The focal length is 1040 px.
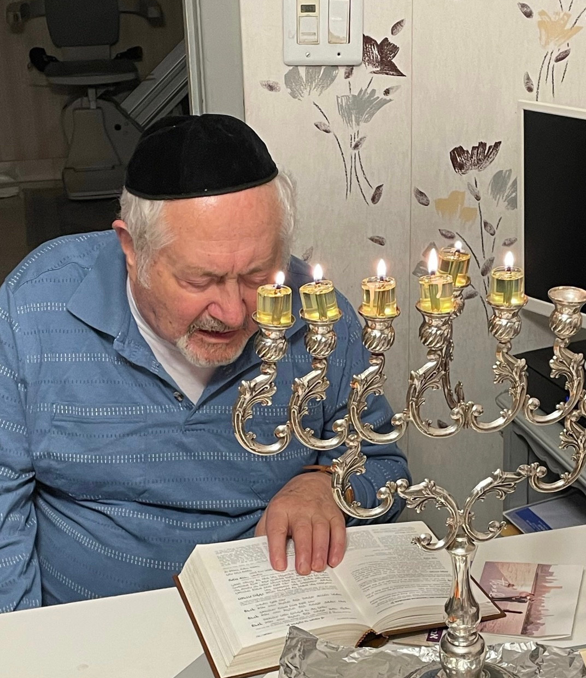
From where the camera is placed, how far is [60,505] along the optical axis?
5.43 feet

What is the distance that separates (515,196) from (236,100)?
637mm

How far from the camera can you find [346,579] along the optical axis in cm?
137

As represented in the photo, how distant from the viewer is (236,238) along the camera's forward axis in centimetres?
146

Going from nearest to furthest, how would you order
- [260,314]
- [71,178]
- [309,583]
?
[260,314] < [309,583] < [71,178]

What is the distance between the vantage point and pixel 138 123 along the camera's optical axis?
19.4ft

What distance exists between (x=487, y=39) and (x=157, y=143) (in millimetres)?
865

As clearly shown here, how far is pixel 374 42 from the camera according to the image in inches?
79.9

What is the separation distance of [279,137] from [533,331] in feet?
2.46

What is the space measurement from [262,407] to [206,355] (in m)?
0.18

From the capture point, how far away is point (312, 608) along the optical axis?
1.29 meters

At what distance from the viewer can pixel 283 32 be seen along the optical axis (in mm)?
1970

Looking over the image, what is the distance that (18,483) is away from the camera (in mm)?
1595

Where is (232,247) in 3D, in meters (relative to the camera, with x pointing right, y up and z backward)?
(-0.09, 0.13, -1.46)

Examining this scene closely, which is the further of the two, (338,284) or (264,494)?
(338,284)

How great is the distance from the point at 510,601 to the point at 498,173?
108 cm

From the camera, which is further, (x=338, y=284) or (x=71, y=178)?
(x=71, y=178)

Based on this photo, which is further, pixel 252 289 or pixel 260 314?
pixel 252 289

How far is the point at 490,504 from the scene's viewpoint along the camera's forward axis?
2426mm

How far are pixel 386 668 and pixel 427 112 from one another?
1264 mm

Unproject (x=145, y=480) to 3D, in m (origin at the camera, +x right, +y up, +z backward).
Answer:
(-0.23, -0.22, -1.62)

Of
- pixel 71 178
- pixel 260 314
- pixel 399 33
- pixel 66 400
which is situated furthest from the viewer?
pixel 71 178

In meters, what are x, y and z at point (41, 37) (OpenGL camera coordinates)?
(-1.59, 1.90, -6.59)
